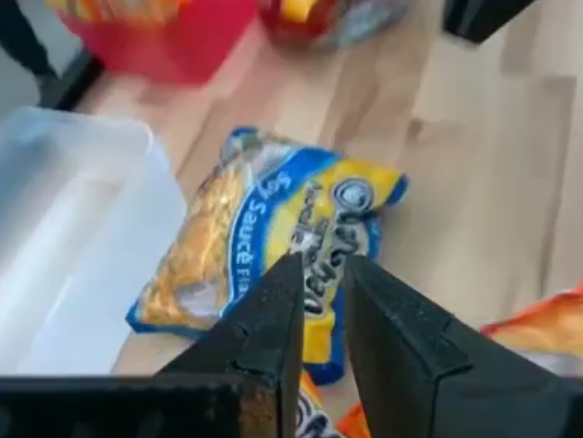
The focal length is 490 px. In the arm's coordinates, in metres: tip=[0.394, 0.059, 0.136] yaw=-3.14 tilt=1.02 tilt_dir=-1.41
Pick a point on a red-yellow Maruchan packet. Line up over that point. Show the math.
Red-yellow Maruchan packet: at (320, 428)
Where the gripper would land: (382, 418)
Offset right in the picture: about -0.020 m
Offset up in the picture: about -0.012 m
Picture right, in the arm's axes = (cos(yaw), sin(yaw)) = (cos(-3.14), sin(-3.14)) = (-1.000, -0.002)
Picture up, in the arm's axes = (-sin(yaw), cos(yaw)) = (0.002, -1.000)
Move = offset right * picture right + offset up * picture up = -0.020 * (-1.000, -0.002) + (-0.012) * (0.002, -1.000) = (0.020, 0.012) m
New position = tip + move = (0.394, 0.059) + (0.020, 0.012) = (0.414, 0.071) m
Distance to move = sqrt(0.020^2 + 0.012^2) = 0.023 m
Lined up to begin with (within 0.02 m)? 0.023 >= 0.02, so no
